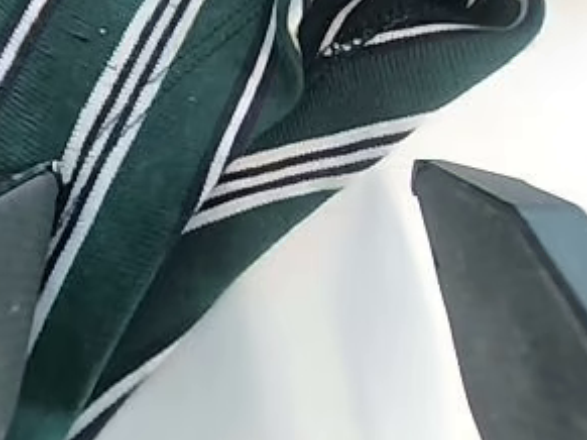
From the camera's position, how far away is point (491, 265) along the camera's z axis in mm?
76

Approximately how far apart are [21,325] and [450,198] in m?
0.06

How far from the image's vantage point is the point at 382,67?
9.9cm

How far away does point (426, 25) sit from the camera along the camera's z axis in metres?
0.10

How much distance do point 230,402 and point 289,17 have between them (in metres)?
0.07

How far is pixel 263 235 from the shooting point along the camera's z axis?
0.314 feet

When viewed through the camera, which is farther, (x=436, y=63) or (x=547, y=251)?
(x=436, y=63)

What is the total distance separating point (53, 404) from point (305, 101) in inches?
2.35

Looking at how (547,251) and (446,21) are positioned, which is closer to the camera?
(547,251)

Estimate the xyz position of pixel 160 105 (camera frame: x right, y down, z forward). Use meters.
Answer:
(-0.020, -0.017, 0.091)

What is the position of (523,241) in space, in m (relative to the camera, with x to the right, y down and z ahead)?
(0.024, 0.002, 0.068)

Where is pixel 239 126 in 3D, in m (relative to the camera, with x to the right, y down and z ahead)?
(-0.008, -0.014, 0.093)

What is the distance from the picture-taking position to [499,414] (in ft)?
0.25

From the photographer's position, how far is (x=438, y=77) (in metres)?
0.10

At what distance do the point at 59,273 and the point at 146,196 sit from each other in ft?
0.06

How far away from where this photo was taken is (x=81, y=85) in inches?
3.53

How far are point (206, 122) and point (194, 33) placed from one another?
15 millimetres

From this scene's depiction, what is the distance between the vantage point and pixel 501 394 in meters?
0.08

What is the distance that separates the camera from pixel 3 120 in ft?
0.28

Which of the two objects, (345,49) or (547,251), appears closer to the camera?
(547,251)
